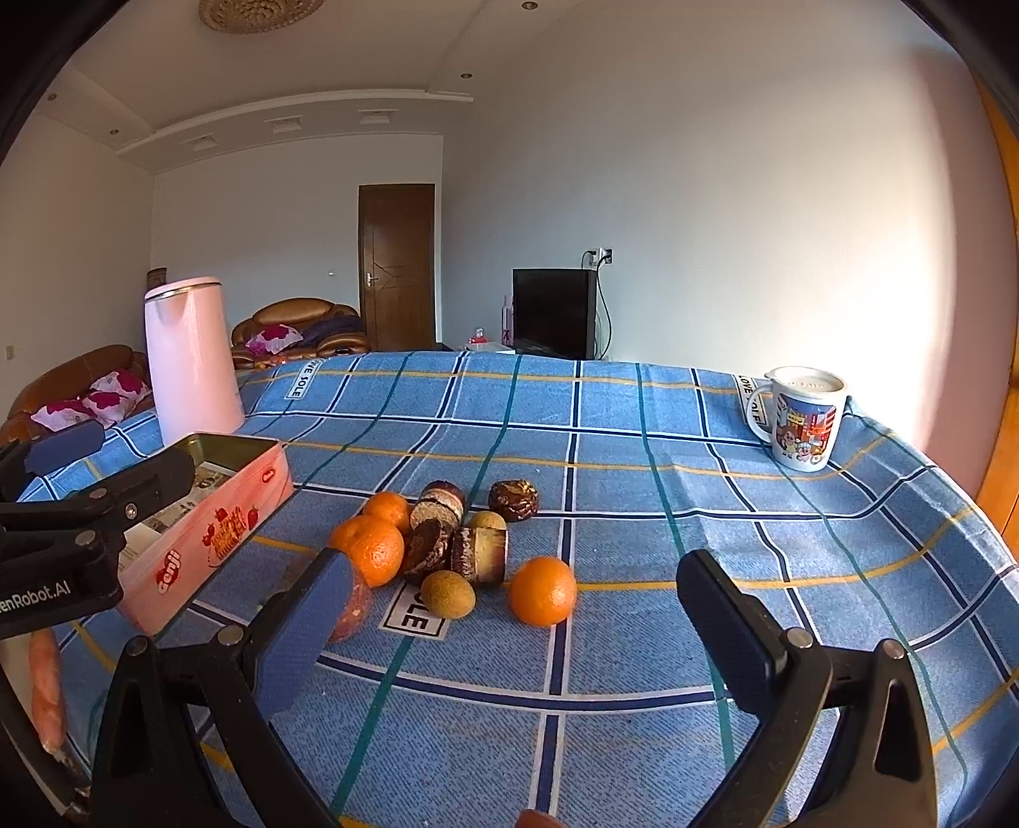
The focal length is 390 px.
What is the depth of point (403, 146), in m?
3.416
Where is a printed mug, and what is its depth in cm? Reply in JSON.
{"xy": [808, 406], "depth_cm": 31.5}
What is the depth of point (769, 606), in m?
0.188
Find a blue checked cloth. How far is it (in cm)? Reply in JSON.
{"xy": [603, 717], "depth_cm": 13.8}
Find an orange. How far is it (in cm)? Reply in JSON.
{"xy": [542, 590], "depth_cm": 18.6}
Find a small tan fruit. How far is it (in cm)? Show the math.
Pixel: (447, 593)
Edges: (428, 575), (467, 614)
Span in the image = sqrt((467 - 428)^2 + (614 - 575)^2) = 55 px
Real span: about 2.9 cm
Depth = focal length * real span / span in the image = 390 * 2.9 / 55 = 20.6 cm
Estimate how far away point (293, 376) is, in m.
0.524
